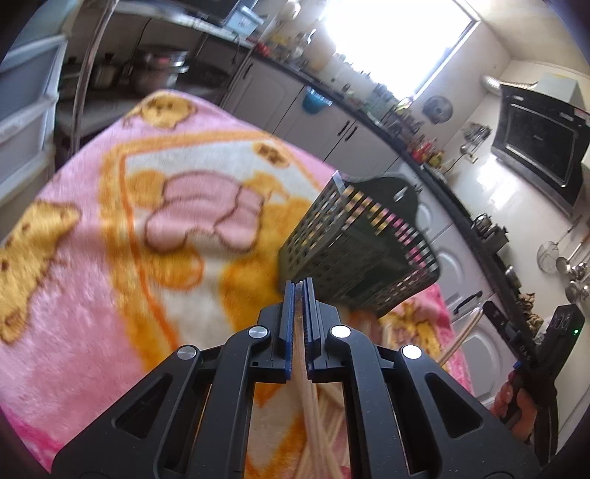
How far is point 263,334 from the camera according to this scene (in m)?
0.075

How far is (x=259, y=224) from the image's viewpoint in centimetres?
29.5

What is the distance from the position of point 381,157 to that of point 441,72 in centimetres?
121.3

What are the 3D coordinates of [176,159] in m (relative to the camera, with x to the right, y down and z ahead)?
(-0.171, -0.110, 0.287)

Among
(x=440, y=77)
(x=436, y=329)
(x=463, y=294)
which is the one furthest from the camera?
(x=440, y=77)

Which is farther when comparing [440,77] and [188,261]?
[440,77]

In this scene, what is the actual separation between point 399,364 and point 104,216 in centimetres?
25.5

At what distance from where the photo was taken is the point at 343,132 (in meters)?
1.391

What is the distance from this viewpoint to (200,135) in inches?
14.37

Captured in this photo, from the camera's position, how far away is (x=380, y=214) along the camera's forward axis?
10.41 inches

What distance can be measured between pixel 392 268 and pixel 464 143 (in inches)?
82.83

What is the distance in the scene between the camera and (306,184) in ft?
1.497

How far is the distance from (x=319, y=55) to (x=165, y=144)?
6.011ft

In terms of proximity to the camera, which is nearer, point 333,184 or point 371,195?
point 333,184

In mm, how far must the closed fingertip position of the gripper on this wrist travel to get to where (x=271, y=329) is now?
49

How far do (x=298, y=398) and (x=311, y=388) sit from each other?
0.048 ft

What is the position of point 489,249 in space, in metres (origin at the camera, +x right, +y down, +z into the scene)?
(1.083, 0.080, 0.911)

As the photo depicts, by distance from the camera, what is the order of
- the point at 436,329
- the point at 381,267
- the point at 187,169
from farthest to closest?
1. the point at 436,329
2. the point at 187,169
3. the point at 381,267

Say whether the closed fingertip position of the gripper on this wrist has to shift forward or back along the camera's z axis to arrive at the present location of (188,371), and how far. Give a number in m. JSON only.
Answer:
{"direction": "back", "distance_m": 0.077}

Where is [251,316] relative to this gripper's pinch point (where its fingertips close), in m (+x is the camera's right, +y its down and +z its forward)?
(-0.040, 0.042, 0.072)

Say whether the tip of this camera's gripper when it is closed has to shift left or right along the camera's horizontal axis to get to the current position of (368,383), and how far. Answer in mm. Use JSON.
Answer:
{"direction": "right", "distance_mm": 21}

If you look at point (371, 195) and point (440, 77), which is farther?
point (440, 77)

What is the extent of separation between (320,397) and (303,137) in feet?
4.959

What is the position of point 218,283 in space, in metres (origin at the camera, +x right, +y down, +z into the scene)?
(-0.072, 0.046, 0.205)

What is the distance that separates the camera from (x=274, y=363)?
6.5cm

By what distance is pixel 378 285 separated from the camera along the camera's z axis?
25.0 centimetres

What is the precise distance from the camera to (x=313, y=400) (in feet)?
0.537
